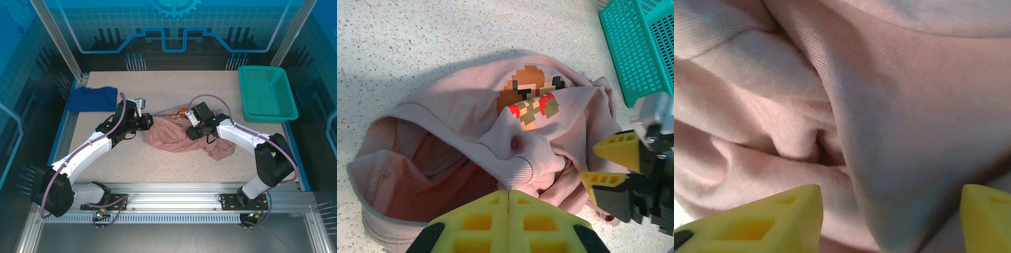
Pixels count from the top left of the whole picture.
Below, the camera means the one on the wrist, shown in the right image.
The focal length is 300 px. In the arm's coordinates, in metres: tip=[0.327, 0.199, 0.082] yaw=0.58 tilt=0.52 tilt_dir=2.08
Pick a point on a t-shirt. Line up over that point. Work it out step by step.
T-shirt: at (946, 77)
Where the gripper would land: (890, 191)
Gap right in the image ≈ 0.021 m
Gap up in the image ≈ 0.039 m
Image right, in the arm's axes = (cos(yaw), sin(yaw)) = (cos(0.58), sin(0.58)) = (0.836, 0.548)
Image up, in the arm's axes = (-sin(yaw), cos(yaw)) = (-0.548, 0.836)
Move = gap right · image right + gap up · image up = 0.021 · (0.836, 0.548) + 0.039 · (-0.548, 0.836) = (-0.004, 0.044) m
Goal = tip + move = (0.327, 0.199) + (-0.004, 0.044) = (0.323, 0.243) m
Distance to move = √((-0.004)² + 0.044²) = 0.044 m
Lined up before moving (within 0.02 m)? 0.044 ≥ 0.02, so no
